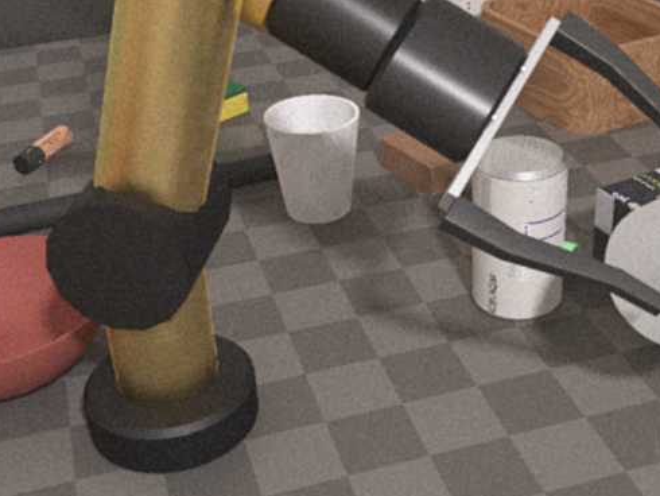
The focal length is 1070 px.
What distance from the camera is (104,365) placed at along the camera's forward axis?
0.71 metres

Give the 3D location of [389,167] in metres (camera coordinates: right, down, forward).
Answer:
(0.056, -0.075, 0.995)

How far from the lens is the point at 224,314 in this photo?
814 mm

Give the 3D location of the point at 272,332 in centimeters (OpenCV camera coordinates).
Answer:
(-4.2, 6.1, 79.0)

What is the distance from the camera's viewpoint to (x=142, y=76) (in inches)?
21.69

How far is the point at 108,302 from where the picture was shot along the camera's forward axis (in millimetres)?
615

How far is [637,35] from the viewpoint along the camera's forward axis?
1143 mm

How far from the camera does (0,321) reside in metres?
0.81

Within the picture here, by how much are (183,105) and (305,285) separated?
304 mm

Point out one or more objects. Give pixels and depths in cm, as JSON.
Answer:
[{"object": "battery", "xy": [42, 150], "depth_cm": 104.5}, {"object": "cup", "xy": [314, 155], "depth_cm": 87.9}]

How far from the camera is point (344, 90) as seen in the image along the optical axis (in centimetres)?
116.9

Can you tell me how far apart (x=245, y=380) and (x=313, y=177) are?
25.4 cm

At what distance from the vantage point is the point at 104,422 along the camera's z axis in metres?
0.66
